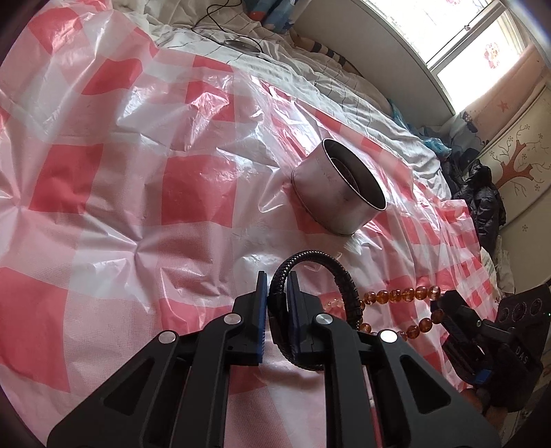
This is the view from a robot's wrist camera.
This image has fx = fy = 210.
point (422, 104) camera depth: 35.9 inches
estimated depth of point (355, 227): 8.0 inches
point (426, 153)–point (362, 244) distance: 35.4 inches
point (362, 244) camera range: 8.7 inches
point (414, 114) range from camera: 38.6 inches
